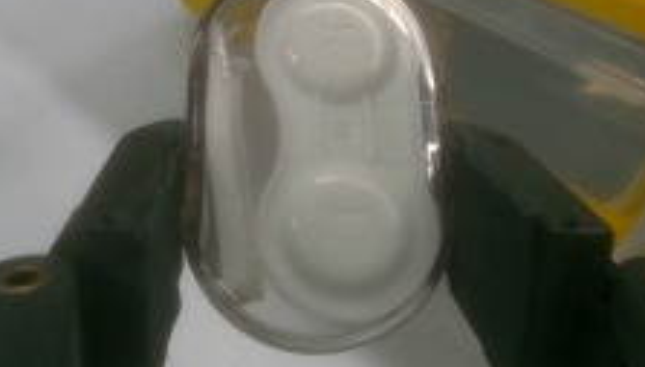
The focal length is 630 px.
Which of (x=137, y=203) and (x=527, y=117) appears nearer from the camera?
(x=137, y=203)

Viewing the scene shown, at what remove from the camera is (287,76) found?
83mm

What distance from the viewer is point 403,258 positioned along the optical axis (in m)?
0.08

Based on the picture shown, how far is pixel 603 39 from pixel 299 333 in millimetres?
160

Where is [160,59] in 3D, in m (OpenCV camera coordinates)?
(-0.090, -0.069, 0.337)

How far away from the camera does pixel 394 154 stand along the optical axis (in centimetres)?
8.3

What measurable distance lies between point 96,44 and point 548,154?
0.793 feet

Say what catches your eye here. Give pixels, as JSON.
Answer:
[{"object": "clear oval case", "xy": [316, 154]}]

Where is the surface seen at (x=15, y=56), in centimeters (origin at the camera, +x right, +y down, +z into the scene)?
(-17.4, -7.2, 33.6)

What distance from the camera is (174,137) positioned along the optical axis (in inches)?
3.23

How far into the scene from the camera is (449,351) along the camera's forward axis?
0.25 meters

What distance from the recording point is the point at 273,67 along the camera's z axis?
0.08 metres

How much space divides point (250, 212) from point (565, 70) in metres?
0.18

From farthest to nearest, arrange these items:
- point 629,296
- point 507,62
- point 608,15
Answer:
point 507,62 > point 608,15 > point 629,296

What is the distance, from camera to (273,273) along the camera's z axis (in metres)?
0.08

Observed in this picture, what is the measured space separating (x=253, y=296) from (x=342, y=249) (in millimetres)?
13

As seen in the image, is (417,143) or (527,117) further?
(527,117)

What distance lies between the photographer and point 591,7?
195mm
